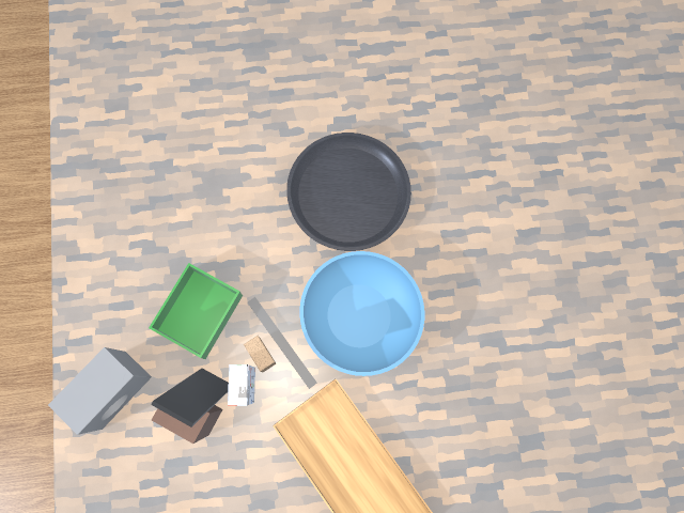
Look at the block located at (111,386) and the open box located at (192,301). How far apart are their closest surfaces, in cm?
Roughly 4 cm.

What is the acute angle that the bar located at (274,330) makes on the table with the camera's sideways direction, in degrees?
Roughly 53 degrees.

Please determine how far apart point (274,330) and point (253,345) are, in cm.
Roughly 5 cm.

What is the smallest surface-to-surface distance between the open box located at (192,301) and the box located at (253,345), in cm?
Roughly 4 cm.

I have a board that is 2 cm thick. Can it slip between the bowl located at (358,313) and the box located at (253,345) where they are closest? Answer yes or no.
Yes.

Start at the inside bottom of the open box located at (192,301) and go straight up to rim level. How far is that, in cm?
Roughly 3 cm.

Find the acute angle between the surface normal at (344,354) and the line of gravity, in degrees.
Roughly 36 degrees.

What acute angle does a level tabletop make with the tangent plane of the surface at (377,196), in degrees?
Roughly 0 degrees.

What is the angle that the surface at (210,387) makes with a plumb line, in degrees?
Roughly 14 degrees.

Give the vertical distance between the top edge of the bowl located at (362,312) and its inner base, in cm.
Roughly 3 cm.

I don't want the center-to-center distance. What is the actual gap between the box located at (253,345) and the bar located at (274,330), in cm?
Roughly 1 cm.

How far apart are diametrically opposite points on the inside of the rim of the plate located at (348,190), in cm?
Roughly 14 cm.

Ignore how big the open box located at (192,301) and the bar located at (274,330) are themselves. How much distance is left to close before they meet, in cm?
Roughly 1 cm.

